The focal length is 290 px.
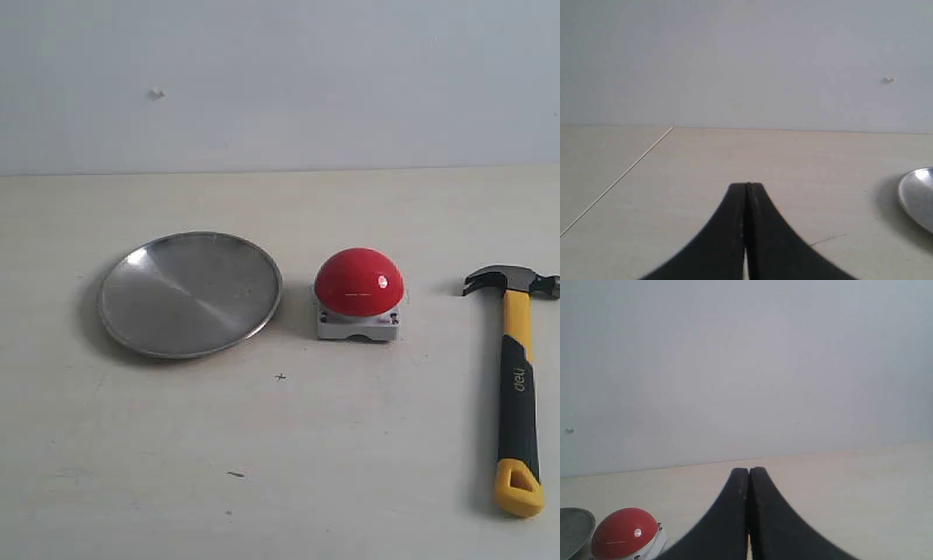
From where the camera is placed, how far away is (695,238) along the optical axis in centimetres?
7.7

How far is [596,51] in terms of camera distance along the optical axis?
0.67m

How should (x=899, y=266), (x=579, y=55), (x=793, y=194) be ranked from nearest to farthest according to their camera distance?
1. (x=899, y=266)
2. (x=793, y=194)
3. (x=579, y=55)

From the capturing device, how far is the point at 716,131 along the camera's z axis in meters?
0.72

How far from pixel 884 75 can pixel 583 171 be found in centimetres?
64.3

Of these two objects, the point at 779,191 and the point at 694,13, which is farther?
the point at 694,13

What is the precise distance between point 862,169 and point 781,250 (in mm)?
510

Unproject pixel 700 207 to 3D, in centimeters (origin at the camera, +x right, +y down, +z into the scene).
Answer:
(-7.3, 10.6, 46.3)

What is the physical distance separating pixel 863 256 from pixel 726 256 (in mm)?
350

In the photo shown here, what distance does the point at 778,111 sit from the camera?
2.242 ft

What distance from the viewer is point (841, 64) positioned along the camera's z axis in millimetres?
606

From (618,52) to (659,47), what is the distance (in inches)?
4.01

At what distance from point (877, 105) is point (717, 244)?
0.65 meters

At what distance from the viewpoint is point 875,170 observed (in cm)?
53.1

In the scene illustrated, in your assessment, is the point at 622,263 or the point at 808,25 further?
the point at 808,25

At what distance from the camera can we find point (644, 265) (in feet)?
1.21

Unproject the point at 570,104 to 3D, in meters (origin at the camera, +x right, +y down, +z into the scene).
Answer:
(-0.463, -0.095, 0.760)

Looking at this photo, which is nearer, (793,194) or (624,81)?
(793,194)

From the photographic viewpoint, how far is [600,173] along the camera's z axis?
1.873 ft

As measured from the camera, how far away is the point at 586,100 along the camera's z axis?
748mm

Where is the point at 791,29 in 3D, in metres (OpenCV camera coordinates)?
(0.092, -0.225, 0.581)

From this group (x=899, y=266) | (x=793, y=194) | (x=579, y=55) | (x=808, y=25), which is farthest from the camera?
(x=579, y=55)

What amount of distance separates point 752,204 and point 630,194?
0.46m
